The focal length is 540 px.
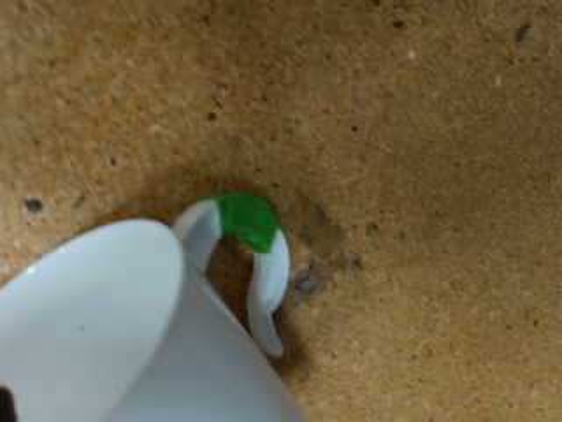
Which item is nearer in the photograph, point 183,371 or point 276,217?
point 183,371

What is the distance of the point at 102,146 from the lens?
135mm

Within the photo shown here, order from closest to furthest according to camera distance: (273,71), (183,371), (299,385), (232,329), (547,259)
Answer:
1. (183,371)
2. (232,329)
3. (273,71)
4. (299,385)
5. (547,259)

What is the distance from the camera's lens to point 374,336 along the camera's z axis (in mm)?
191

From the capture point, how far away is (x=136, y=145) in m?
0.14

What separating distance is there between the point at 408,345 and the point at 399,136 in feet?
0.26

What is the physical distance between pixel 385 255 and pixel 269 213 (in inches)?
1.95

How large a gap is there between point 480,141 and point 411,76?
3.6 cm

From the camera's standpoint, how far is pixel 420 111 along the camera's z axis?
0.17 m

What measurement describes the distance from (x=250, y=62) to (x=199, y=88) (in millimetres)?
15

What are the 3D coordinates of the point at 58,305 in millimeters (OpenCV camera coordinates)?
(-59, 24, 139)

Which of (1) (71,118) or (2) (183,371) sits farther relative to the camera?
(1) (71,118)

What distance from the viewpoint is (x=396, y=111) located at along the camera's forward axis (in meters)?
0.16

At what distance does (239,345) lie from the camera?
116 millimetres

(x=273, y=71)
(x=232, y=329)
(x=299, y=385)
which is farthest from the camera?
(x=299, y=385)

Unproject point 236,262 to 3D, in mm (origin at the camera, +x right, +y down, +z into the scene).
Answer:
(-16, 16, 161)

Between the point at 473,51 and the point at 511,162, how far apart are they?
4.3 cm

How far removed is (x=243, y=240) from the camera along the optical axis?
0.15 m

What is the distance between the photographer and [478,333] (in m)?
0.21

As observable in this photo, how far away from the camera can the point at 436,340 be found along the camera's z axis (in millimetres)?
202

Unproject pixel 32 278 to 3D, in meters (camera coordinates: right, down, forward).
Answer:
(-0.065, 0.017, 0.137)

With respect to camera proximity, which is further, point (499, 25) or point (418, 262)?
point (418, 262)

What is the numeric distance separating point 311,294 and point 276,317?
1.3 cm
